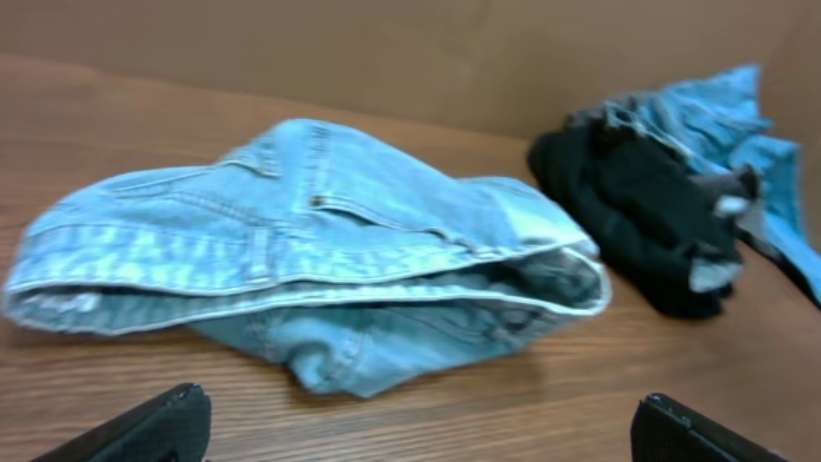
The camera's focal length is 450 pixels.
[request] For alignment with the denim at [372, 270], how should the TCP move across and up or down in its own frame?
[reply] Left: 3.1 cm, down: 6.0 cm
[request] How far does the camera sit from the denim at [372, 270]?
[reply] About 27.5 cm
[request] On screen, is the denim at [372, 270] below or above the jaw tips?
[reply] Above
